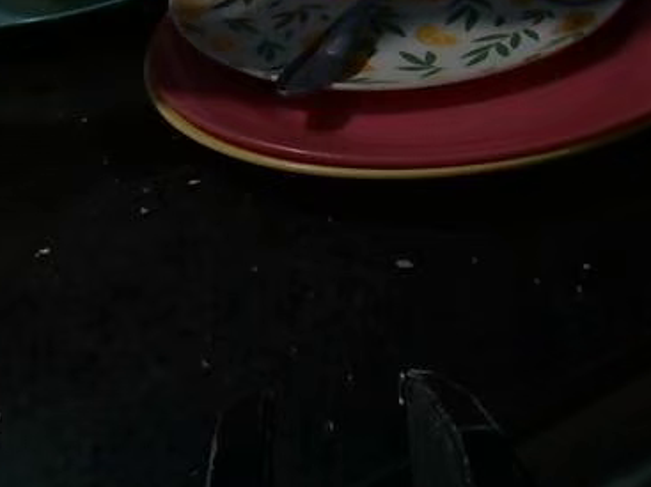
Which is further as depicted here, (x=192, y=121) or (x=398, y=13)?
(x=398, y=13)

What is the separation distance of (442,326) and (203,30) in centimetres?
16.5

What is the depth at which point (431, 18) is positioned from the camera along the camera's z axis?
0.27m

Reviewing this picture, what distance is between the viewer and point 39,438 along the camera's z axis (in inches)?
6.75

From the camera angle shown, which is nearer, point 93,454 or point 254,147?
point 93,454

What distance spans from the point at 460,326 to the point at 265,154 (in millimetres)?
79

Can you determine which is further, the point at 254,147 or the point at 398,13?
the point at 398,13

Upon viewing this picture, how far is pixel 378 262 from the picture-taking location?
0.656ft

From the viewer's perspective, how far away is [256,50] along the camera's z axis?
270mm

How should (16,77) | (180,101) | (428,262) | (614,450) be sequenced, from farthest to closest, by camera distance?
(16,77)
(180,101)
(428,262)
(614,450)

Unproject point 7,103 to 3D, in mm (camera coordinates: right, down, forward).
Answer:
(-137, -61, 297)

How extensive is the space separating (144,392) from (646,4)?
0.701ft

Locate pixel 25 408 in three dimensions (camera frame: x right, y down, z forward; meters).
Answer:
(-0.080, 0.043, 0.179)

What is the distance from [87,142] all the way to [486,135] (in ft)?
0.49

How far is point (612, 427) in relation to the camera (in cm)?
16.6

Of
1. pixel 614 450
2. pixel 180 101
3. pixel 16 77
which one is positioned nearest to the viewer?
pixel 614 450

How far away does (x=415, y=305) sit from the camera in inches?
7.37

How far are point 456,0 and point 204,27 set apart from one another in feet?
0.33

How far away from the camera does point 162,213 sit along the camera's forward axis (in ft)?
0.75

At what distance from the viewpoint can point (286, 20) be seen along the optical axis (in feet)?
0.95

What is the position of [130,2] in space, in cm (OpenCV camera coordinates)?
(-9.4, -11.6, 33.8)

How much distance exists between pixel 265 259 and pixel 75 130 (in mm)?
116

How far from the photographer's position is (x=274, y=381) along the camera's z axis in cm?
17.6
